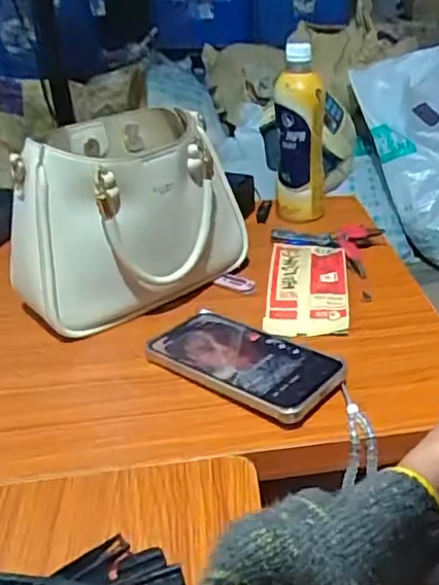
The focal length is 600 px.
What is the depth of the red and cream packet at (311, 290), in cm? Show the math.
Opposite edges: (305, 245), (306, 336)
Physical size parallel to the image plane ≈ 9.6 cm
Size in the image = √((306 − 305)² + (336 − 245)²) = 91 px
Depth = focal length × physical size / size in the image = 600 × 9.6 / 91 = 63.3 cm
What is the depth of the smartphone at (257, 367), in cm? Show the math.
Opposite edges: (154, 338), (323, 400)
Physical size parallel to the image plane ≈ 15.5 cm
Size in the image = √((323 − 154)² + (400 − 338)²) = 180 px
Depth = focal length × physical size / size in the image = 600 × 15.5 / 180 = 51.7 cm
